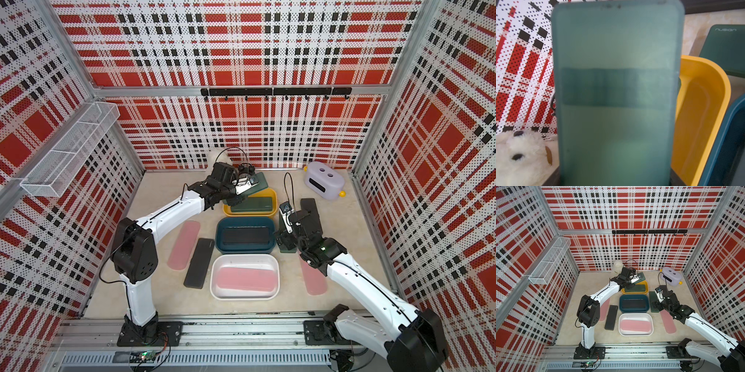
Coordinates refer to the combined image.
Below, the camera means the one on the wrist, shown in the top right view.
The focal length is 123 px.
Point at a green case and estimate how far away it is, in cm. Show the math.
Position in the image: (615, 106)
Opposite edges: (556, 105), (676, 105)
Apparent size = 676 − 556 = 120 px
Physical size ≈ 6.8 cm
Distance = focal length × physical size / apparent size = 123 × 6.8 / 120 = 7.0 cm
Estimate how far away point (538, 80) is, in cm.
35.0
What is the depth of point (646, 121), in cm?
7.1
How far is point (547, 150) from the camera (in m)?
0.246
